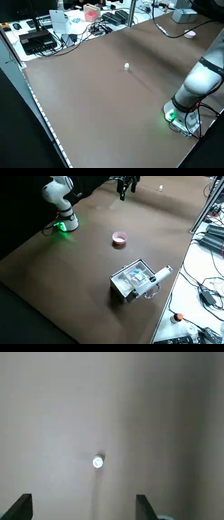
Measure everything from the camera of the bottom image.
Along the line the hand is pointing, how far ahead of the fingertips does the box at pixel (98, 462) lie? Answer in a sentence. Along where the gripper points, the separation between its tips and the box at pixel (98, 462) is 42 cm.
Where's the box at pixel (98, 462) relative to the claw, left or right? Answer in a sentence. To bring the tool in line with the box at pixel (98, 462), nudge it right.
